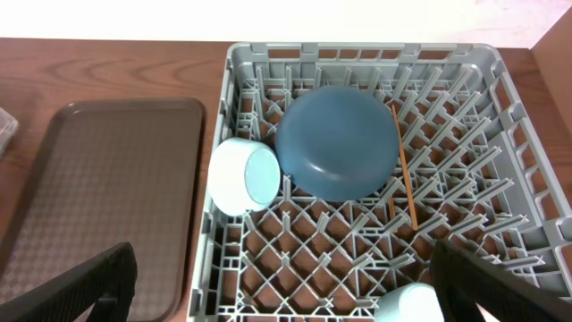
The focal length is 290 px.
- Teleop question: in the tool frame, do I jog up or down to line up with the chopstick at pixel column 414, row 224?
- down
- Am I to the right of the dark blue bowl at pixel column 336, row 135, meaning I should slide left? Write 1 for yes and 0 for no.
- 0
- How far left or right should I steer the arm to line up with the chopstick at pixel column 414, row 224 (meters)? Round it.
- right: 0.20 m
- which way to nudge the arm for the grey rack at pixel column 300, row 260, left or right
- right
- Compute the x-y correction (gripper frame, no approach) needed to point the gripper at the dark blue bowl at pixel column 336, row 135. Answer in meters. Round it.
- right: 0.08 m and down: 0.08 m
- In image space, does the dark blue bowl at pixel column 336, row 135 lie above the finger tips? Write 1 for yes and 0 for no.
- 1
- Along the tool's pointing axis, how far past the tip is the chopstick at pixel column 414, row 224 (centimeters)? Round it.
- 30 cm
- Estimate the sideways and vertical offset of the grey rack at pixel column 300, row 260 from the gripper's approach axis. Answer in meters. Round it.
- right: 0.03 m and down: 0.26 m
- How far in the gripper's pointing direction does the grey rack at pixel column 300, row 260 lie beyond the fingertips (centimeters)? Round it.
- 27 cm
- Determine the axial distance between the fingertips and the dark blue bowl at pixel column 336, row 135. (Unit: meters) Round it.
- 0.34 m
